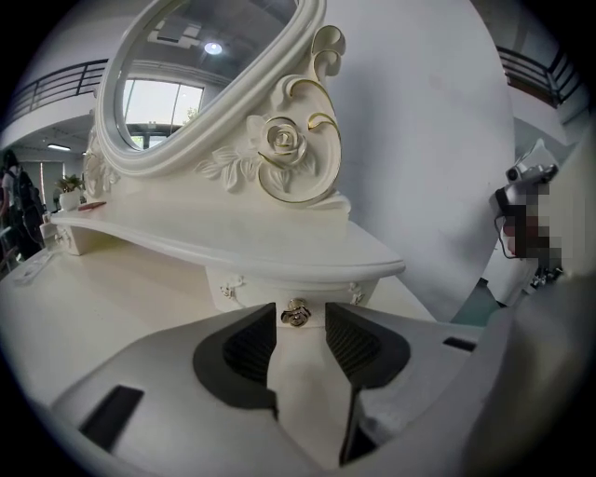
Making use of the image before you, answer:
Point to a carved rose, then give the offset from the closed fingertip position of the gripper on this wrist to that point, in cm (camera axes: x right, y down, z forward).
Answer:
(282, 140), offset (-2.9, -17.2, 4.2)

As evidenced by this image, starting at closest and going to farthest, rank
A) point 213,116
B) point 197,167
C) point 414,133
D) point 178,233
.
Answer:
point 178,233
point 213,116
point 197,167
point 414,133

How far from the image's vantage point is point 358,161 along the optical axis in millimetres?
405

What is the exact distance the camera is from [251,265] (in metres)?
0.087

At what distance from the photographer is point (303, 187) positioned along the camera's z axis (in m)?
0.197

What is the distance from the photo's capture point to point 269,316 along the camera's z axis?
0.082 metres

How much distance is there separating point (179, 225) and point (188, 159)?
0.119 metres

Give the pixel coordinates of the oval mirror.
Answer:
(185, 84)

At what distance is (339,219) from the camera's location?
21.1 cm

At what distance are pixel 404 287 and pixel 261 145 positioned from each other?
0.327 metres

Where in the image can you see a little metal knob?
[296, 315]

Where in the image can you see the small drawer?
(264,287)

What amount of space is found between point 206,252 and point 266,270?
45mm

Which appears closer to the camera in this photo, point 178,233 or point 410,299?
point 178,233

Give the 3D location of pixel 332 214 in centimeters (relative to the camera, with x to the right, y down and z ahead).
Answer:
(5.1, -3.4, 21.1)

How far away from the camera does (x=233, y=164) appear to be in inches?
6.92

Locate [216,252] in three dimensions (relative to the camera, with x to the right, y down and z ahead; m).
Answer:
(-0.057, 0.011, 0.088)

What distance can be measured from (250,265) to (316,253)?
0.058 meters

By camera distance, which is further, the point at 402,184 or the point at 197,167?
the point at 402,184

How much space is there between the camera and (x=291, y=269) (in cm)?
8.7

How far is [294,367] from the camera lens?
94mm
